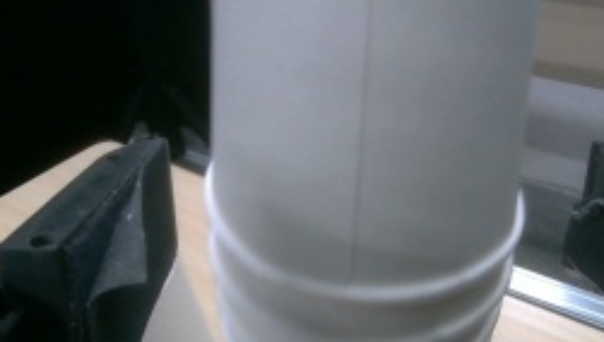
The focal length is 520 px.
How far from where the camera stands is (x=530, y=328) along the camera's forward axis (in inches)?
17.43

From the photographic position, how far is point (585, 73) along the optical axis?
57.85 inches

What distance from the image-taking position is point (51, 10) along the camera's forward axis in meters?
1.208

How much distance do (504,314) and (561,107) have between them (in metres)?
1.738

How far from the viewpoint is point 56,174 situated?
0.701 m

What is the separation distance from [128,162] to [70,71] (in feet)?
4.475

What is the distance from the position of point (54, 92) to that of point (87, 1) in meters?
0.243

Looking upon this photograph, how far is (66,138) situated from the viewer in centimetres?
135.1

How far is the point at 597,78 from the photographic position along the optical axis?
4.769ft

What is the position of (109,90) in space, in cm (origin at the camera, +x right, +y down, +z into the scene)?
(-52.9, -22.4, 145.4)

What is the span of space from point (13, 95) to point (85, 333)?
4.199ft

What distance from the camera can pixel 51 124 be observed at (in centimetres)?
129.8

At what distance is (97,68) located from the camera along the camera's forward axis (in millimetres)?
1388

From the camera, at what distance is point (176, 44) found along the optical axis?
4.771ft

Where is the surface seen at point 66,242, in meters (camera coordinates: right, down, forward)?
(-0.029, 0.009, 0.067)

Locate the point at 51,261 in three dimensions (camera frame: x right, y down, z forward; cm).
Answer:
(-3.0, 1.1, 6.6)
